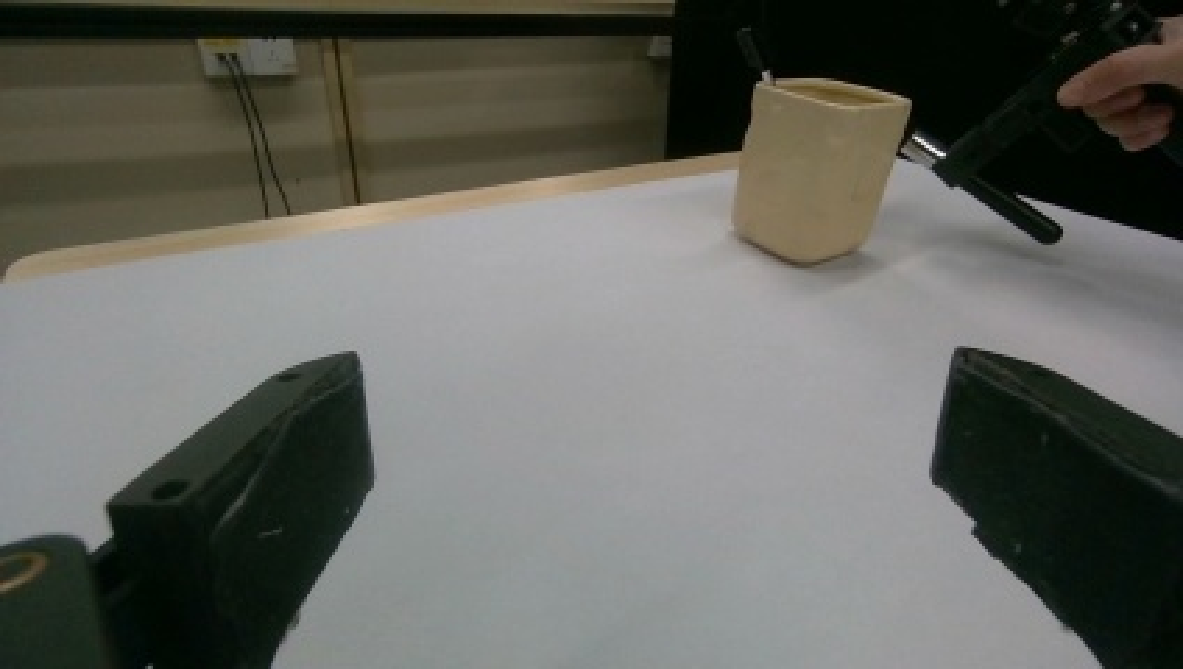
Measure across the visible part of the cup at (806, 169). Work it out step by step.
Actual span ≈ 9.8 cm
Edges: (741, 153), (884, 188)
Span in pixels = √((884 - 741)² + (188 - 153)²) = 147 px
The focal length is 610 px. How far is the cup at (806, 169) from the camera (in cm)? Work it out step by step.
Depth = focal length · actual span / span in pixels = 610 · 9.8 / 147 = 40.7 cm
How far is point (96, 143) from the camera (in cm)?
113.6
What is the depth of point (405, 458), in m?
0.242
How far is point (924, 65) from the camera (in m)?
1.085
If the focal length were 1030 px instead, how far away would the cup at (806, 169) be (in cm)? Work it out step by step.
Depth = focal length · actual span / span in pixels = 1030 · 9.8 / 147 = 68.7 cm
